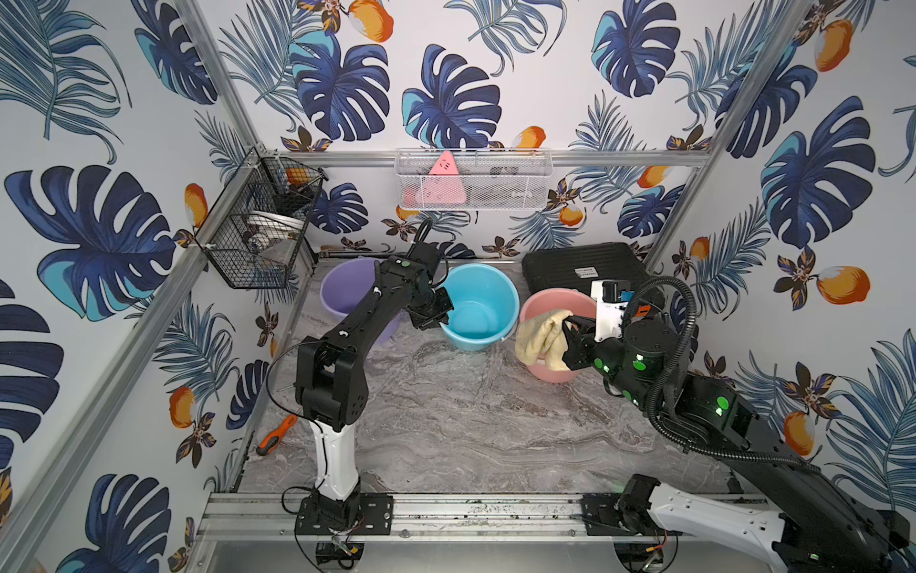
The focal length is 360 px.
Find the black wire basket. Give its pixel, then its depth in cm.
(250, 238), 85.5 cm
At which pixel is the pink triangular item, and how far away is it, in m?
(442, 188), 0.890 m
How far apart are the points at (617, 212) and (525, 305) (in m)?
0.490
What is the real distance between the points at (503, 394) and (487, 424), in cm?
9.3
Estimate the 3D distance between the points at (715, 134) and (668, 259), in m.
0.394
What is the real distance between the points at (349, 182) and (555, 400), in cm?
83.5
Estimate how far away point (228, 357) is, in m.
0.851
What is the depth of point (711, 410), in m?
0.421
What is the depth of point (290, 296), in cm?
116.3
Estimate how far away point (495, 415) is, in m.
0.903
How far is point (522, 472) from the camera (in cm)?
82.2
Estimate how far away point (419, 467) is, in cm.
82.7
